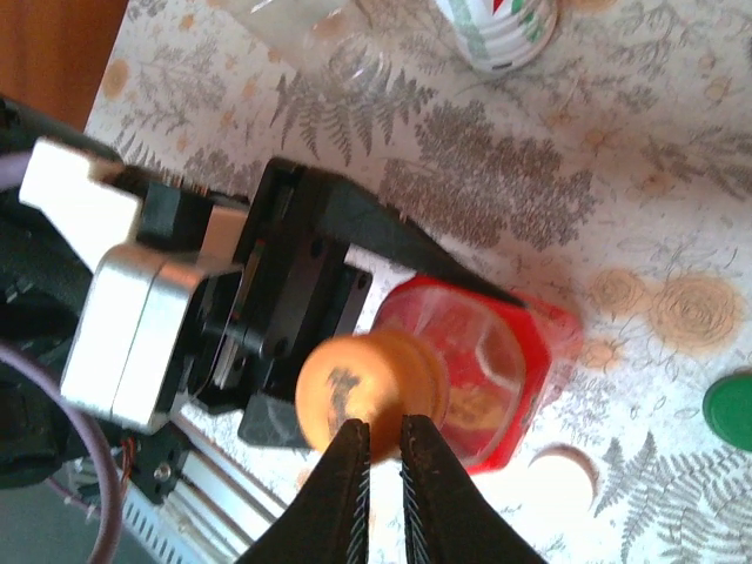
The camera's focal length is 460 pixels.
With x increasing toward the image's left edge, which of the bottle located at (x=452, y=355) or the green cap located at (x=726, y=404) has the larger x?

the bottle

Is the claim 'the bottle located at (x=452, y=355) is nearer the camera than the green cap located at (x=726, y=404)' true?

yes

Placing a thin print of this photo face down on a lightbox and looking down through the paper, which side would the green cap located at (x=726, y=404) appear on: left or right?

left

